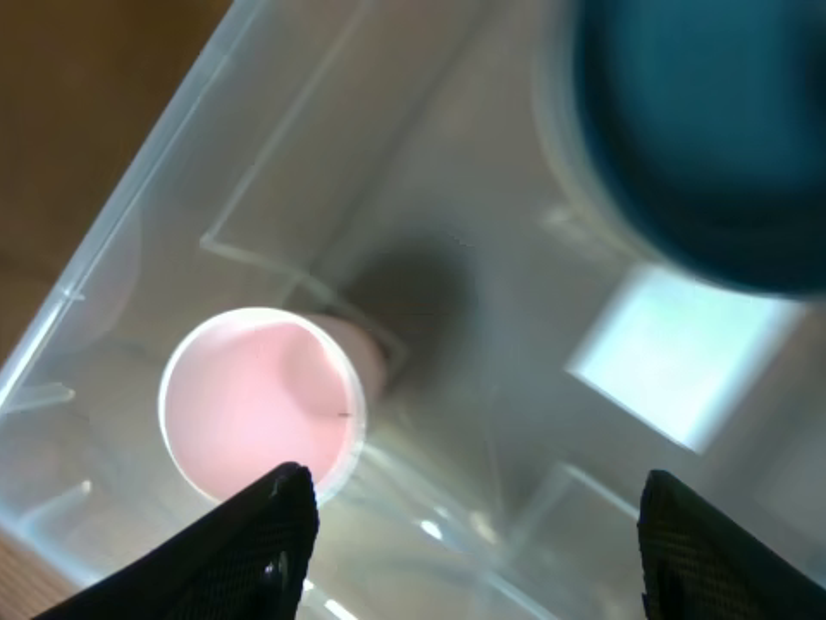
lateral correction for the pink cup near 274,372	left
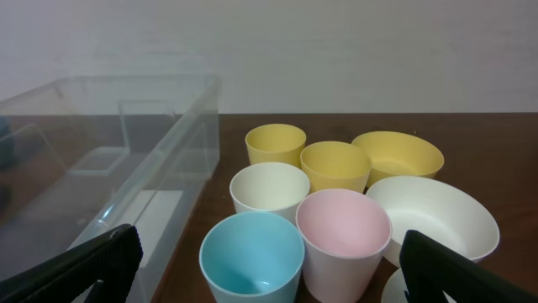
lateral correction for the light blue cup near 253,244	left
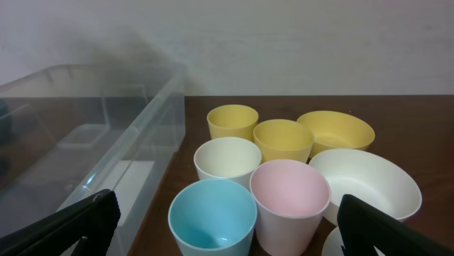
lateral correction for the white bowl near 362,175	right
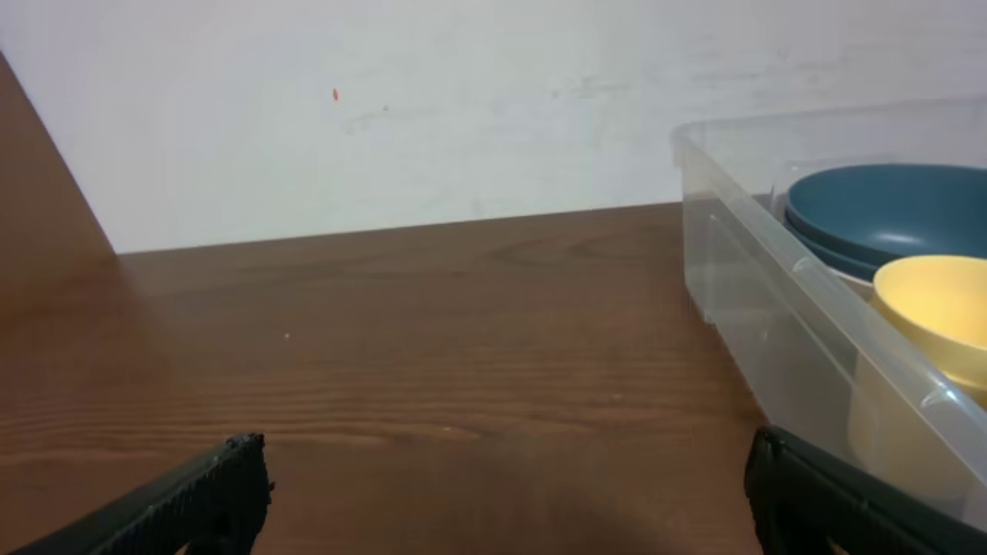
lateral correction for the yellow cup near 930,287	right
